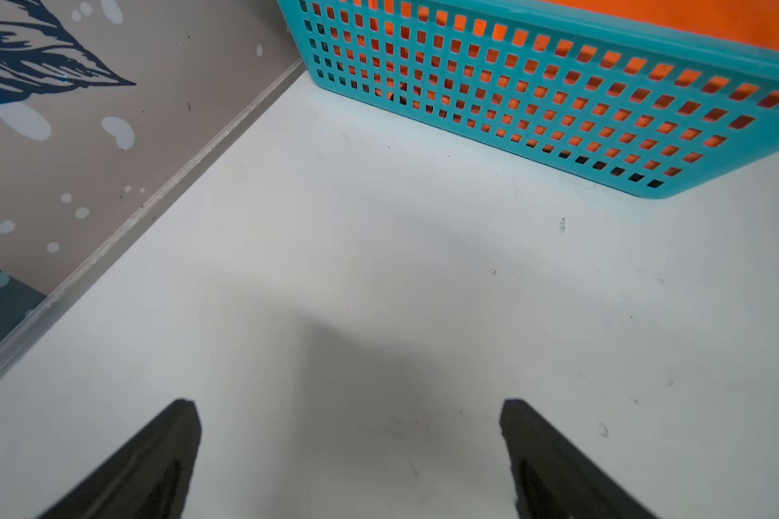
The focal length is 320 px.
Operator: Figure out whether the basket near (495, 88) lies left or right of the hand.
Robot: right
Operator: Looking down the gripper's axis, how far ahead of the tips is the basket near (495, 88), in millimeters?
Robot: 151 mm
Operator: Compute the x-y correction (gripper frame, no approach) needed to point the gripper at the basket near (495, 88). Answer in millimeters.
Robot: right 87 mm, up 72 mm
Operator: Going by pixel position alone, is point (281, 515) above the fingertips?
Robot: no
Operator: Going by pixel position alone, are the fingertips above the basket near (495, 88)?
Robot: no
